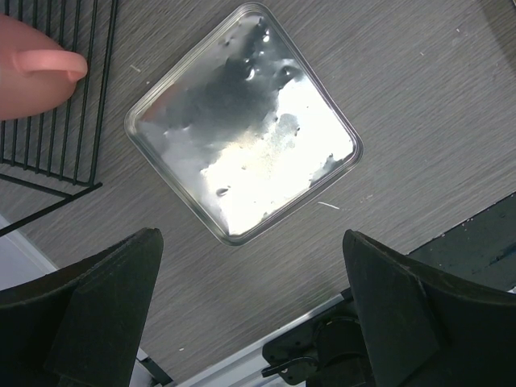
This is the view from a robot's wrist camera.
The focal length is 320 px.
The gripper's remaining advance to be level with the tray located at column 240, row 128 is 17.7 cm.
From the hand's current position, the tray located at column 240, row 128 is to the left.
